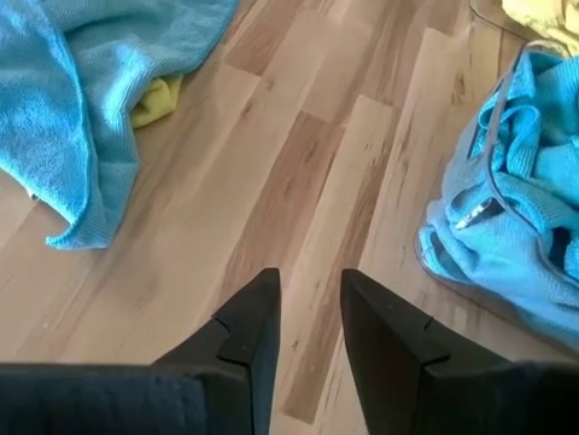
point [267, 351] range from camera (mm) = 75
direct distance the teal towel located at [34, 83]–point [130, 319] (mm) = 173
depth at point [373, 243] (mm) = 301
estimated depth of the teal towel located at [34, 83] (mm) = 260
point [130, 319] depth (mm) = 239
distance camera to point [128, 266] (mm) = 253
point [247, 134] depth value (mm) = 322
